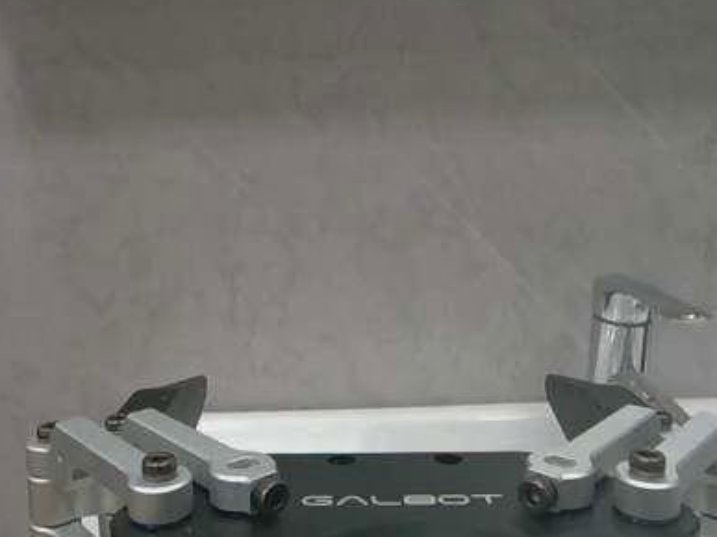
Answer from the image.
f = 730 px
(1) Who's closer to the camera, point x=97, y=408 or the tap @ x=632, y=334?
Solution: the tap @ x=632, y=334
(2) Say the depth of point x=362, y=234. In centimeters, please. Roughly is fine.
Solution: 59 centimeters
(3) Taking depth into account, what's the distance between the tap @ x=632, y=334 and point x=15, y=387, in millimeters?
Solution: 495 millimeters
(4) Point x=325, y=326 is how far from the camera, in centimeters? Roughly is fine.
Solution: 61 centimeters
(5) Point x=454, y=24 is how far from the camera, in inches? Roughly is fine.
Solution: 22 inches
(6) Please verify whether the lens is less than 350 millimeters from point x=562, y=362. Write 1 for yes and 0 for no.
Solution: 0
